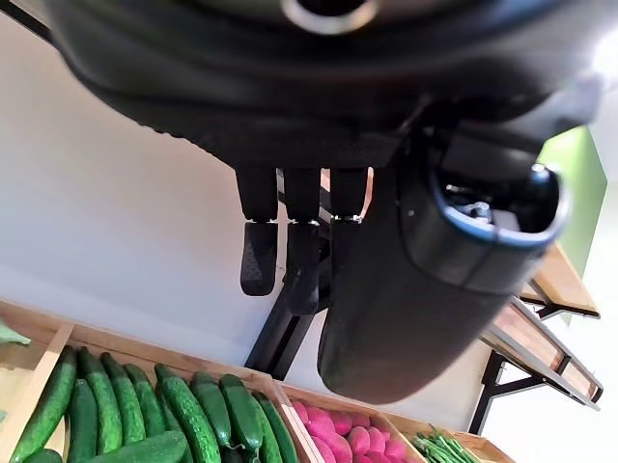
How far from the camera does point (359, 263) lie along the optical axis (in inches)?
2.71

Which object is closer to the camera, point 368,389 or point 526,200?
point 526,200

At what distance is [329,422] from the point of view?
2.050ft

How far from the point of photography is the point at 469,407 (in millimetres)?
1299

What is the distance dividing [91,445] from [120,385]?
0.337 ft

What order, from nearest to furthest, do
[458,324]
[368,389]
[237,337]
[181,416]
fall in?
[458,324] < [368,389] < [181,416] < [237,337]

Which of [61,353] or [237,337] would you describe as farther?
[237,337]

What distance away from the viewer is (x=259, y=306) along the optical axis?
2.461ft

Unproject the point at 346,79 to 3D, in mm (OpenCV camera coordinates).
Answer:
(3, -25, 44)

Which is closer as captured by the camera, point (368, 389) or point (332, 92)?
point (332, 92)

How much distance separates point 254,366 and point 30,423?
17.50 inches

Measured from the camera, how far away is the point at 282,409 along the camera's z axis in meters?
0.56

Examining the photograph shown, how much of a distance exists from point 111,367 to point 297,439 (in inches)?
12.49

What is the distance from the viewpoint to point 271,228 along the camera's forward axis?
0.14 metres

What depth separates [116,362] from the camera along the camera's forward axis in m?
0.47

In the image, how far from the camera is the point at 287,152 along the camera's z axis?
69mm

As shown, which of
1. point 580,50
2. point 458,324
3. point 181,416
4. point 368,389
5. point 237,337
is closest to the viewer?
point 580,50

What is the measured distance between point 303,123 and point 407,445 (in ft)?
2.81

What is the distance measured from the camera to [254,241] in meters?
0.14

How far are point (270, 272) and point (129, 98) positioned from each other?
0.312 ft

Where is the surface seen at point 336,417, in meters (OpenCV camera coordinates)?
(0.025, 0.414, 0.707)

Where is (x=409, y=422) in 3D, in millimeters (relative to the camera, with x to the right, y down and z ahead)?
(252, 538, 894)

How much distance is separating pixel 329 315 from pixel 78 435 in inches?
16.42
